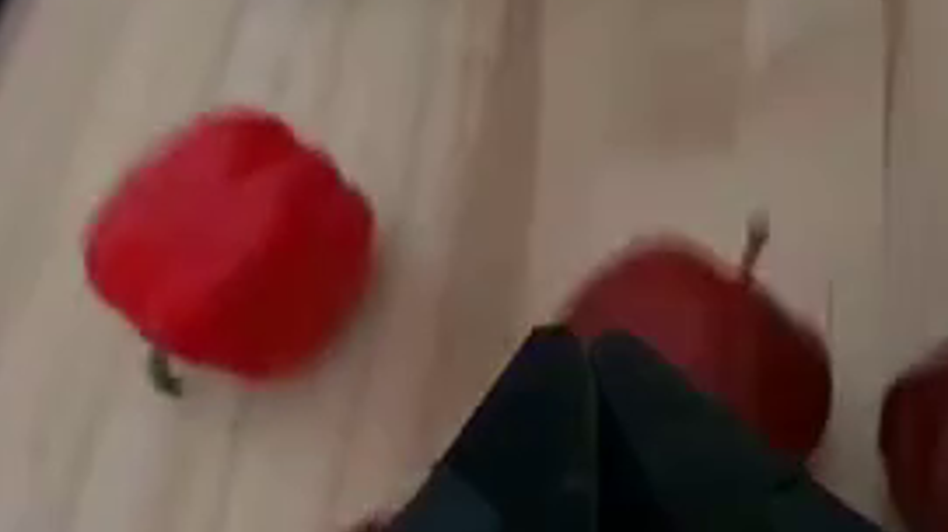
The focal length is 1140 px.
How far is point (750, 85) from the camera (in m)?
0.383
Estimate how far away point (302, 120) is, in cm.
43.4
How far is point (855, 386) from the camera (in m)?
0.323
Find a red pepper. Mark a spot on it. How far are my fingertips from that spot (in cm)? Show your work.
Where the fingertips would meet: at (603, 390), depth ≈ 11.0 cm
Red pepper: at (229, 239), depth ≈ 33.3 cm
Forward = object depth − fingertip depth = 33.3 − 11.0 = 22.3 cm
Right of the fingertips ≈ -8.9 cm
Down from the fingertips ≈ -0.5 cm
Total distance = √(forward² + right² + down²) = √(22.3² + (-8.9)² + (-0.5)²) = 24.0 cm
